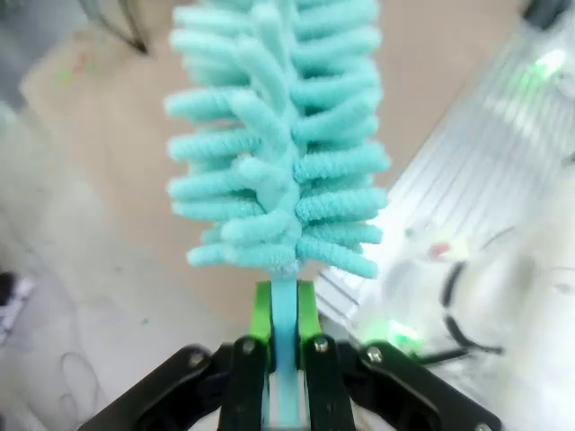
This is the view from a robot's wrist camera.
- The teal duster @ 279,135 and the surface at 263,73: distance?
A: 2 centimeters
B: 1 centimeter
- A
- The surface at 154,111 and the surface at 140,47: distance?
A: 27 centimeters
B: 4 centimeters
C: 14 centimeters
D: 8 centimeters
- C
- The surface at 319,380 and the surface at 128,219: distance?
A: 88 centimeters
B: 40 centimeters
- B
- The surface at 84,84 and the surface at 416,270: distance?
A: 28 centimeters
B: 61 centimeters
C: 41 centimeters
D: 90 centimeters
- B
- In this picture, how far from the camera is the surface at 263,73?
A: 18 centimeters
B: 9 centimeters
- B
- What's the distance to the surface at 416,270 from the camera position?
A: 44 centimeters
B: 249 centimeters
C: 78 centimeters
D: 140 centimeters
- A
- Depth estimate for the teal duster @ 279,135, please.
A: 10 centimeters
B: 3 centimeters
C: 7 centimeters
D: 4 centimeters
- A
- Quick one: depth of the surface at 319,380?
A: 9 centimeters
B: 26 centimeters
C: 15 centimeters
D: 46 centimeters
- A
